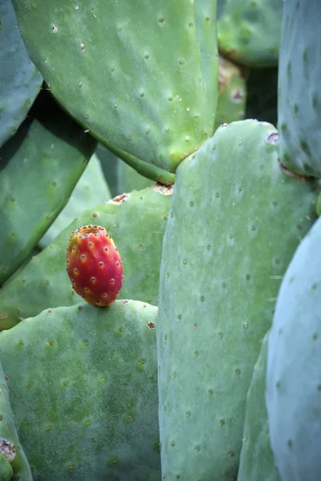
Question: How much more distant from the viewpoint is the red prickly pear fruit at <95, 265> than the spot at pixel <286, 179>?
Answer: 15.5 cm

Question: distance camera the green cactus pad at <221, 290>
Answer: 85.0 cm

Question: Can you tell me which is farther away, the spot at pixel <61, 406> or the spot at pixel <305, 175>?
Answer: the spot at pixel <61, 406>

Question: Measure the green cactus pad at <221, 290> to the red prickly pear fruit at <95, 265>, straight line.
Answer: 15.7 cm

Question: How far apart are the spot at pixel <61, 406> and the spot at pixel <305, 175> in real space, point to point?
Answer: 36.5 cm

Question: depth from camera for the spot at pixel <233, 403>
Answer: 83.6 cm

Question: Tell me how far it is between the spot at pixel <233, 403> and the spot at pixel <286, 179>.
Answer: 18.4 cm

